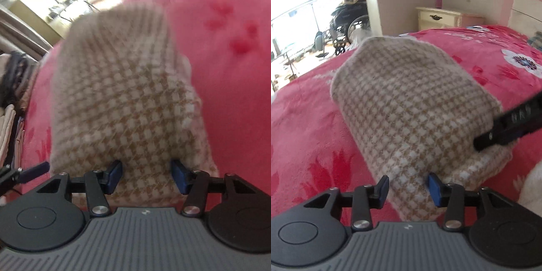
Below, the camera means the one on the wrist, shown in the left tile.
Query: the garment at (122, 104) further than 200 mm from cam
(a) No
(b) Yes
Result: a
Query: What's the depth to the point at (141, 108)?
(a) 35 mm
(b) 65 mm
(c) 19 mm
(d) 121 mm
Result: d
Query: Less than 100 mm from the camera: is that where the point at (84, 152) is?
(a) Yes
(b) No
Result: b
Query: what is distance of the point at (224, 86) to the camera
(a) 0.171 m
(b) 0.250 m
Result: a
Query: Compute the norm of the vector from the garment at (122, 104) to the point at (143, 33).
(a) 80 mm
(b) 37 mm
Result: a
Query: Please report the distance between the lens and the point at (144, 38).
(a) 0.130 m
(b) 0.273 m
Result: a
